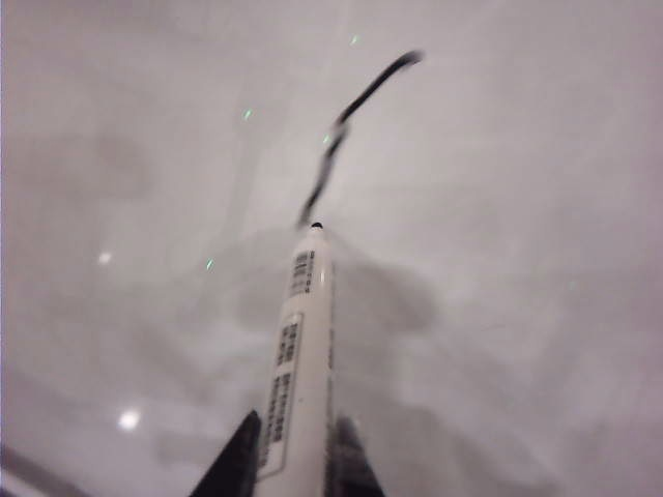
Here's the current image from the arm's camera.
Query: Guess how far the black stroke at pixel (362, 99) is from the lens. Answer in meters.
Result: around 0.163 meters
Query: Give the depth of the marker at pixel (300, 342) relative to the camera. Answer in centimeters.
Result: around 11.1 centimeters
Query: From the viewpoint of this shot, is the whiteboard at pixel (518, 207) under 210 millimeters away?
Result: yes
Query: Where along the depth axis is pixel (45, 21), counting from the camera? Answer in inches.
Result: around 7.3 inches
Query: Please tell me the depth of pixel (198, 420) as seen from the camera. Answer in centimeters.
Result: around 23.7 centimeters
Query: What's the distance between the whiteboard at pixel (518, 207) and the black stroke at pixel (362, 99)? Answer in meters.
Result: around 0.065 meters
